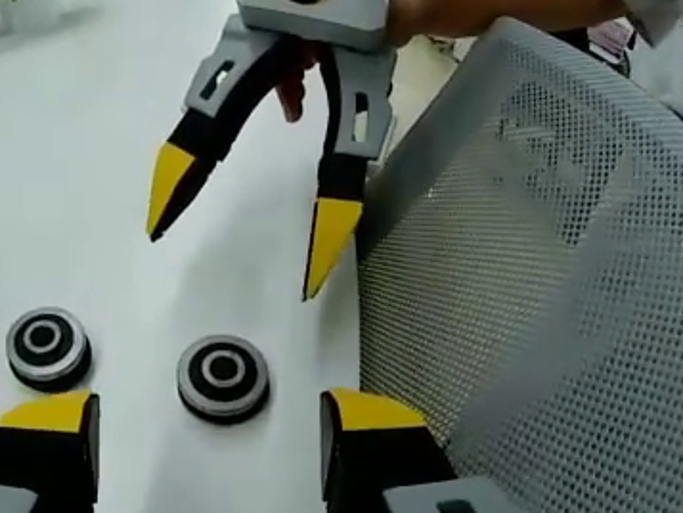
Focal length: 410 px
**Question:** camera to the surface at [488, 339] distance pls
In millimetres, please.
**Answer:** The camera is 204mm from the surface at [488, 339].

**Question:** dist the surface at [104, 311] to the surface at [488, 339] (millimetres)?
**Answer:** Around 207mm, point to point.

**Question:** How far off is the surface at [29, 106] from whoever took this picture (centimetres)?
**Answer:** Roughly 32.0cm.

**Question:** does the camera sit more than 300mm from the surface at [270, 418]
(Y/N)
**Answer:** N

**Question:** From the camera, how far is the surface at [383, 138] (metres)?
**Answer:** I'd say 0.190m.

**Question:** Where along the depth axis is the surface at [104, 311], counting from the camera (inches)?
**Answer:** Close to 7.6in.

